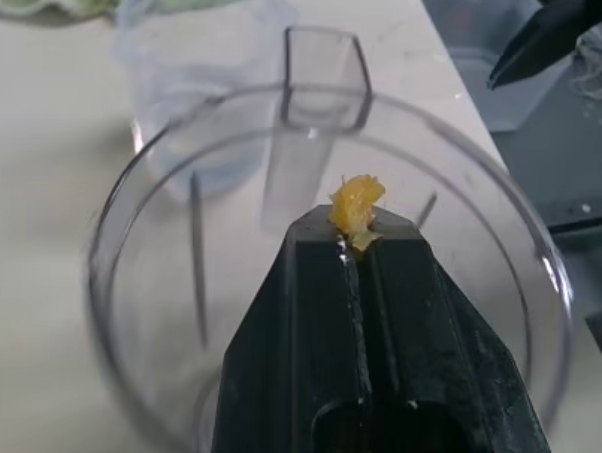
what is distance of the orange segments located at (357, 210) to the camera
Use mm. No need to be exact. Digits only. 82
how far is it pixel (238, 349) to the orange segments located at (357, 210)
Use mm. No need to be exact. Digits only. 27
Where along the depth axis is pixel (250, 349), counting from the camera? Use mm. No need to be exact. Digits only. 65
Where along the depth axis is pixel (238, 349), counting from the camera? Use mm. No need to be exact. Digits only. 66
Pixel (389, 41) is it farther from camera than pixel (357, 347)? yep
